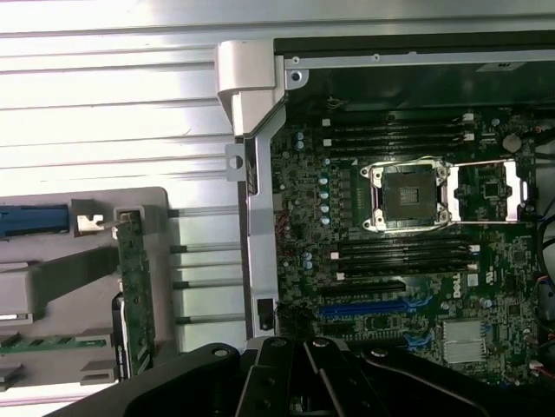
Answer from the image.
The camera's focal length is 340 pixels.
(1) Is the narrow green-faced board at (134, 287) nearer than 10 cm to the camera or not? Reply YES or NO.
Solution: NO
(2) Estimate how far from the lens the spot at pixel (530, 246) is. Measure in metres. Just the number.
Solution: 0.369
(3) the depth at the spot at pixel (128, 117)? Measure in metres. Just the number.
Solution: 0.373
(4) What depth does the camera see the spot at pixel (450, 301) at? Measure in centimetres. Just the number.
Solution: 36.8
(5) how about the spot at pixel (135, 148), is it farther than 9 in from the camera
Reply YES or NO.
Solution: YES
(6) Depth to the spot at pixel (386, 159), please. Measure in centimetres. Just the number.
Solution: 36.0
